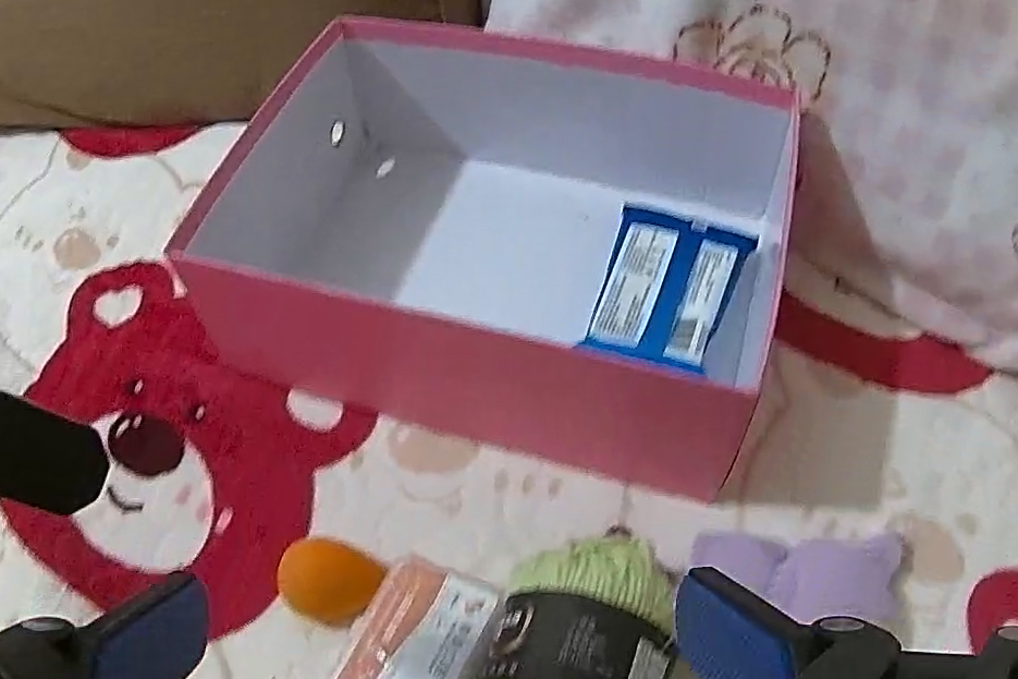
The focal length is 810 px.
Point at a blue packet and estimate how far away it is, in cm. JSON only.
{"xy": [672, 275], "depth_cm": 43.8}
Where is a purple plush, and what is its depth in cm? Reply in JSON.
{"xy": [817, 579], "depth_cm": 32.4}
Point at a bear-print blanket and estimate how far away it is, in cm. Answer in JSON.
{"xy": [19, 244], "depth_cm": 56.1}
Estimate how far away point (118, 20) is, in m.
0.55
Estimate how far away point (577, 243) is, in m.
0.48
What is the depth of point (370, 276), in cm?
49.3
